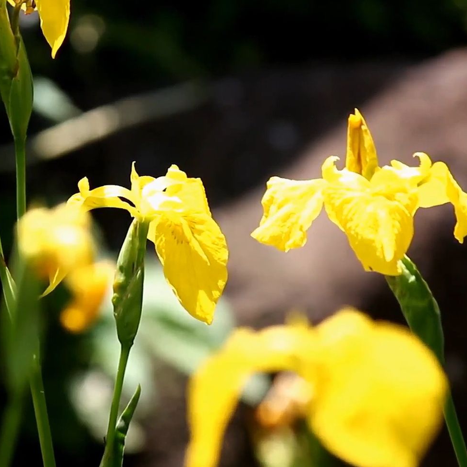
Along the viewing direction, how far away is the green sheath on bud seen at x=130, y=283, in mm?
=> approx. 552 mm
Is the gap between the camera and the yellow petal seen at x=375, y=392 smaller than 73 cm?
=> yes
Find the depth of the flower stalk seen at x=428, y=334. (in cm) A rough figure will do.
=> approx. 54 cm
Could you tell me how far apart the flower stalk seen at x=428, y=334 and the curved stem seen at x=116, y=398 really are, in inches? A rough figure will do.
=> approx. 5 in
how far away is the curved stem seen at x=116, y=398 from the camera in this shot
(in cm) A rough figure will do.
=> approx. 52 cm
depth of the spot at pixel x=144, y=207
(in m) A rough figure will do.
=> approx. 0.55 m
